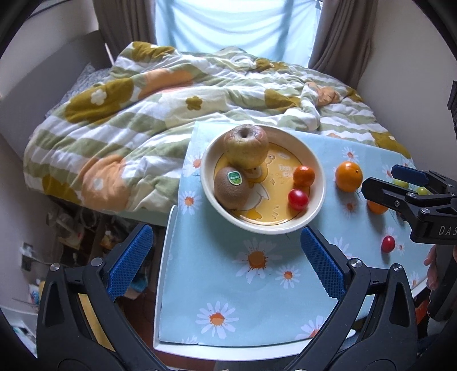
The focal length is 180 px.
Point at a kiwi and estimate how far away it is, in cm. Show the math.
Position in the image: (232, 188)
Endpoints: (215, 175), (246, 202)
Size in pixels = √((246 - 215)² + (202 - 175)²) = 41 px
Actual size ≈ 5.7 cm
Depth = focal length × actual size / size in pixels = 180 × 5.7 / 41 = 25.0 cm
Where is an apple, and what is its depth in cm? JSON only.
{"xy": [246, 148], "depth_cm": 24.3}
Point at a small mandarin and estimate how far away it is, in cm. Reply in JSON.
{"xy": [303, 176], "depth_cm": 25.4}
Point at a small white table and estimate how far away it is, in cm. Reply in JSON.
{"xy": [164, 285], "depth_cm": 18.8}
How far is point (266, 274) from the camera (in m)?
0.207
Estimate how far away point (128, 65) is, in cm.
70.5
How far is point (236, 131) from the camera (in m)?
0.262
